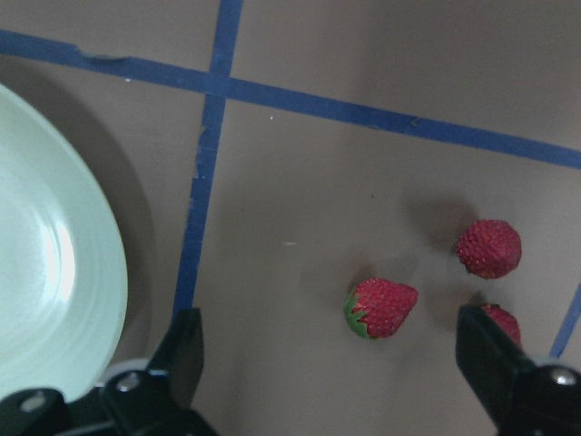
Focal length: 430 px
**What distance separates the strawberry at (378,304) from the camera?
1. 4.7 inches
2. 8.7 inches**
2. 8.7 inches

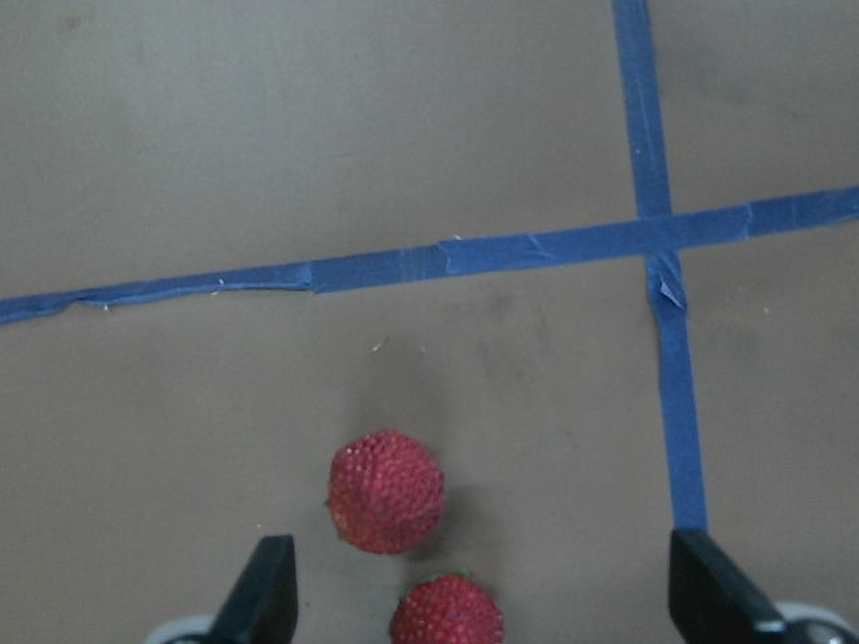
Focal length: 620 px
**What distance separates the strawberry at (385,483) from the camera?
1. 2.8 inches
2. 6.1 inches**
2. 6.1 inches

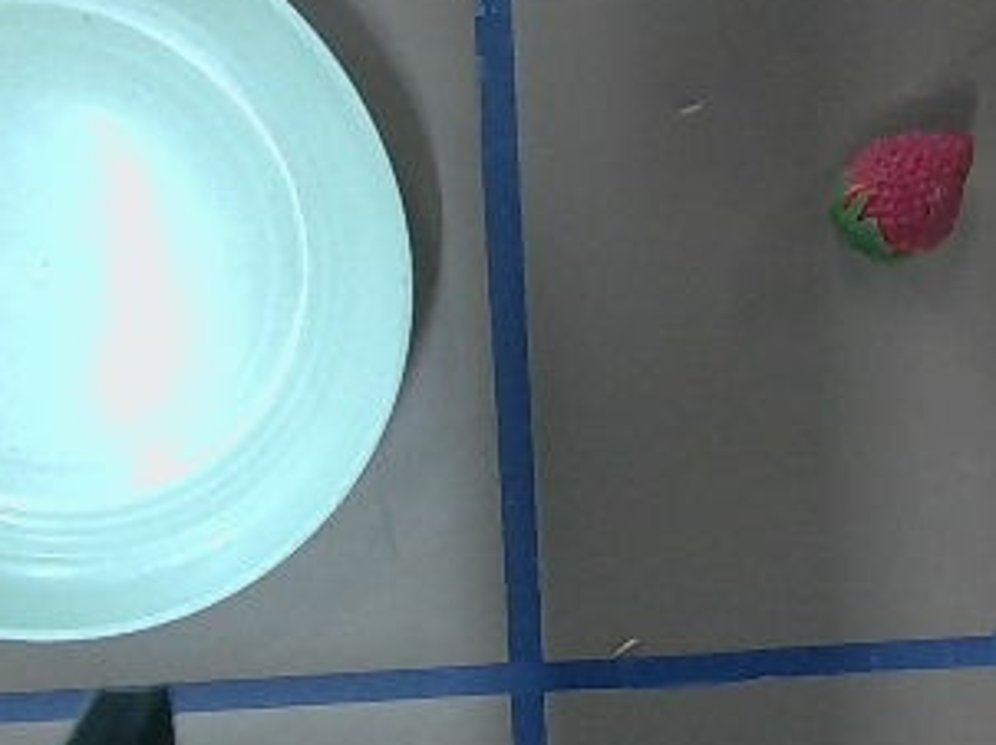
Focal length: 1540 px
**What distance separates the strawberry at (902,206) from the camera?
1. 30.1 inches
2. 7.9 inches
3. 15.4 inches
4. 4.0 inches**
3. 15.4 inches

